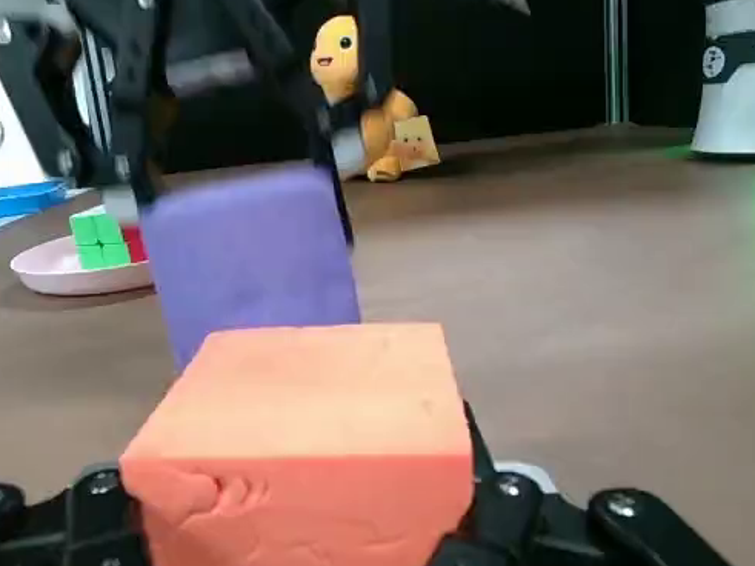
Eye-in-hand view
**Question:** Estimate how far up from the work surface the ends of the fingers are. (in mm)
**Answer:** 42 mm

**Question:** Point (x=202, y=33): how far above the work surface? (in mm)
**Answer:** 153 mm

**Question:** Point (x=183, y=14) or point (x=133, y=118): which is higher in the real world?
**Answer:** Point (x=183, y=14)

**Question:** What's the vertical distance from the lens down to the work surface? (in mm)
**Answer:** 125 mm

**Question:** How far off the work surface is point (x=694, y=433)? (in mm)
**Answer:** 0 mm

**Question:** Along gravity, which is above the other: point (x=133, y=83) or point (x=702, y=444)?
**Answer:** Point (x=133, y=83)

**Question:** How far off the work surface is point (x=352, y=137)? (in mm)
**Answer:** 110 mm

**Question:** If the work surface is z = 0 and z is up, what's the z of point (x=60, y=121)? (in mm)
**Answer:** 126 mm

